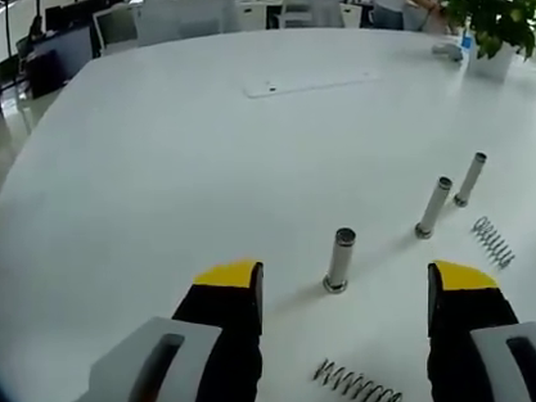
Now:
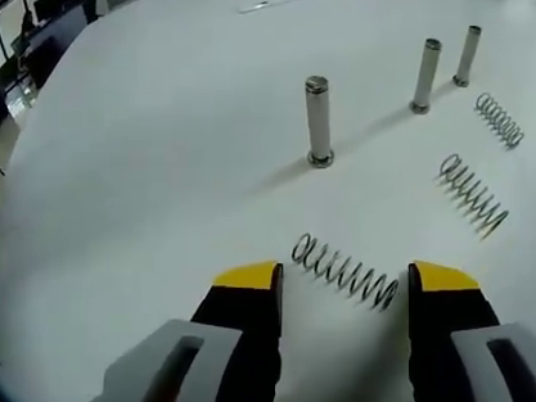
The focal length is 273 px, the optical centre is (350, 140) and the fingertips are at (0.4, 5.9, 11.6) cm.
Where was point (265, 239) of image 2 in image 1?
[287, 358]
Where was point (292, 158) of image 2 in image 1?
[307, 280]
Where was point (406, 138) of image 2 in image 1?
[411, 264]
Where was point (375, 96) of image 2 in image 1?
[383, 219]
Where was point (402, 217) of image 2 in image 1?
[407, 341]
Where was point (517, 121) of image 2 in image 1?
[509, 243]
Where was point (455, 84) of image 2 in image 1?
[455, 203]
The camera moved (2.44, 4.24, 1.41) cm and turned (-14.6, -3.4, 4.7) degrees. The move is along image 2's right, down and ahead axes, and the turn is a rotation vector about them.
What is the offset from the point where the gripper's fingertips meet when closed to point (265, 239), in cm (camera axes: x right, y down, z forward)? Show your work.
Same point in image 1: (287, 358)
Lens distortion: too large to triangulate
Depth ≈ 13.5 cm
Right of the camera ≈ -4.6 cm
Down from the camera ≈ 5.3 cm
Offset = (right, down, depth) - fingertips = (-4.6, 5.3, 13.5) - (0.4, 5.9, 11.6) = (-5.0, -0.6, 1.9) cm
Between the fingers? no
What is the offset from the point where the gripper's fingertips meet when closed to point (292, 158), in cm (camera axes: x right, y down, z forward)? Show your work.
Same point in image 1: (307, 280)
Lens distortion: too large to triangulate
Depth ≈ 17.4 cm
Right of the camera = (x - centre x) × depth / focal length = (292 - 350) × 17.4 / 273 = -3.7 cm
Down from the camera = (y - centre y) × depth / focal length = (158 - 140) × 17.4 / 273 = 1.1 cm
Offset = (right, down, depth) - fingertips = (-3.7, 1.1, 17.4) - (0.4, 5.9, 11.6) = (-4.1, -4.8, 5.8) cm
Between the fingers? no
